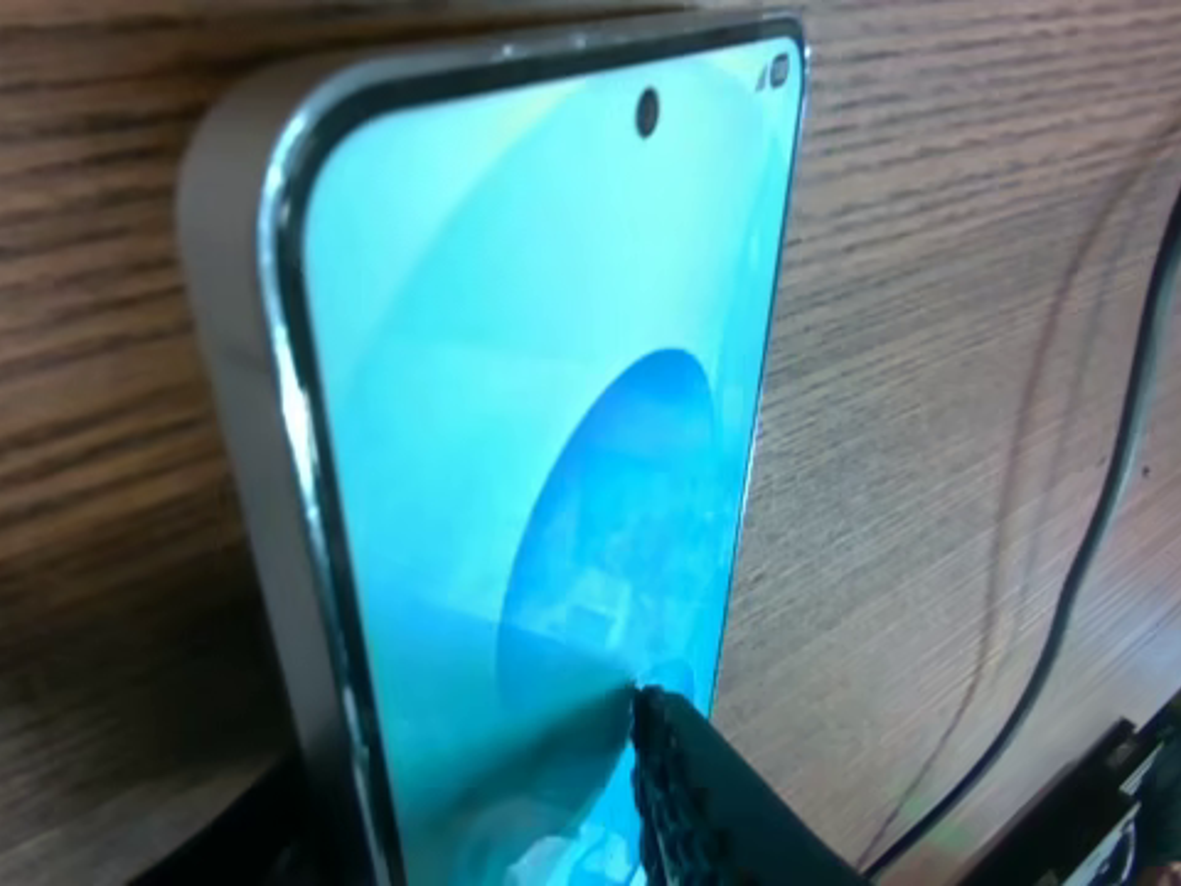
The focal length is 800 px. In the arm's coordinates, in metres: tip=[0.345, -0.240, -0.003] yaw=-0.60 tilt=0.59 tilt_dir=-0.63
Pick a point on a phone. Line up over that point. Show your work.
Phone: pixel (485, 210)
Going straight down, the gripper lands at: (520, 727)
Error right in the picture ≈ -0.007 m
Error up in the picture ≈ 0.061 m
Picture right, in the arm's axes = (cos(yaw), sin(yaw)) = (cos(-0.60), sin(-0.60)) = (0.825, -0.565)
Picture up, in the arm's axes = (-sin(yaw), cos(yaw)) = (0.565, 0.825)
Move = error right * picture right + error up * picture up = -0.007 * (0.825, -0.565) + 0.061 * (0.565, 0.825) = (0.029, 0.054) m
Goal = tip + move = (0.345, -0.240) + (0.029, 0.054) = (0.374, -0.186) m
Distance to move = sqrt(0.029^2 + 0.054^2) = 0.061 m
Lined up to begin with (within 0.02 m)? 0.061 >= 0.02, so no
